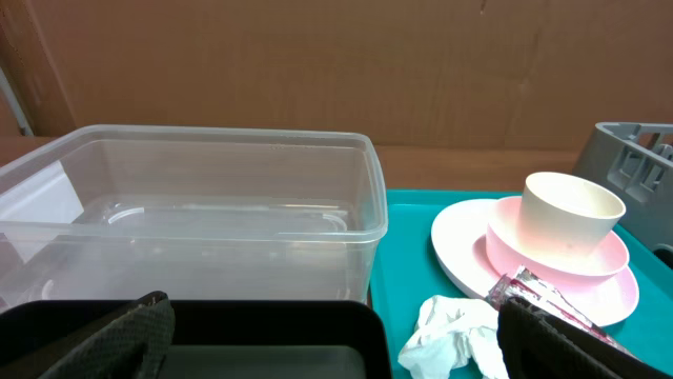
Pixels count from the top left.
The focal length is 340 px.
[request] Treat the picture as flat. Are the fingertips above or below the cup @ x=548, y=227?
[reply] Below.
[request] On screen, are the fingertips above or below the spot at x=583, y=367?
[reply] Above.
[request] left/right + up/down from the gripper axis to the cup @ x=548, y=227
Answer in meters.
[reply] Right by 0.180 meters, down by 0.084 meters.
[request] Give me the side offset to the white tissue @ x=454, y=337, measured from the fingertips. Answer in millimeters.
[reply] Right by 78 millimeters.
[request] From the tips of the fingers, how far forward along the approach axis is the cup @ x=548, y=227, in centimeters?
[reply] ~17.6 centimeters.
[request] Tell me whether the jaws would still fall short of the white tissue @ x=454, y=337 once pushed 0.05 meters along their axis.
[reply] Yes.
